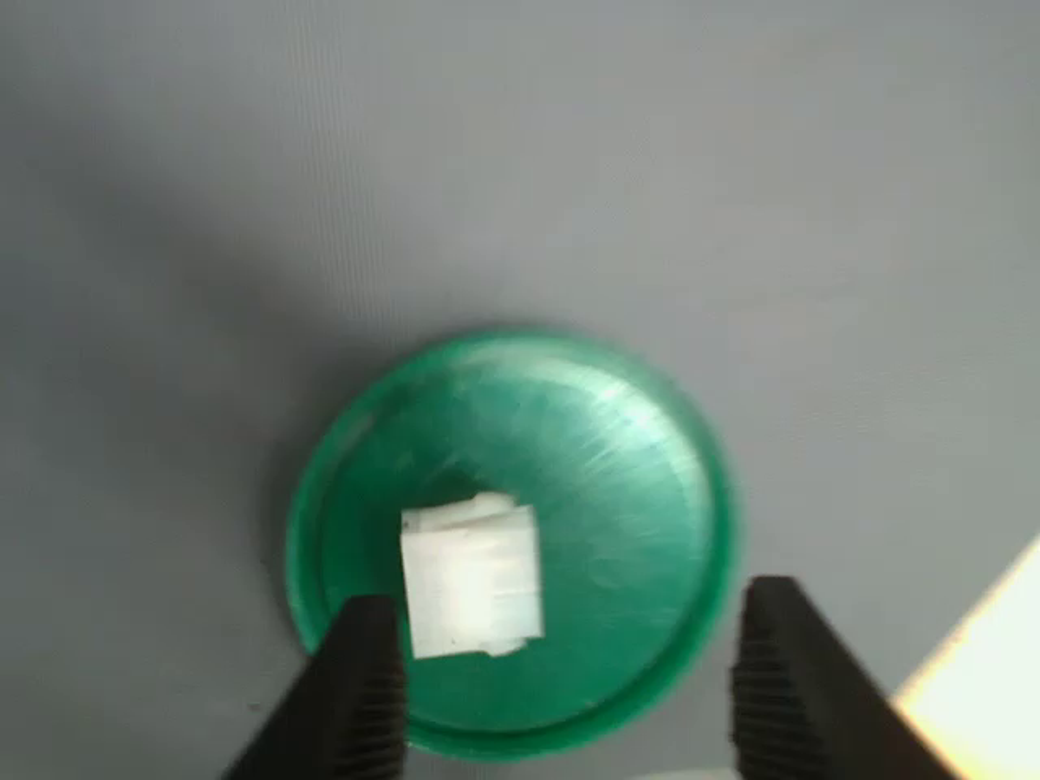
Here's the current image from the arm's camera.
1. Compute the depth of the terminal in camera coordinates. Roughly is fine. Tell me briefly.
Around 18 cm.
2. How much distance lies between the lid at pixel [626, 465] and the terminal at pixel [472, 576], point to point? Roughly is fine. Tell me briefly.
Close to 4 cm.
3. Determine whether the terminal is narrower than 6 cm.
yes
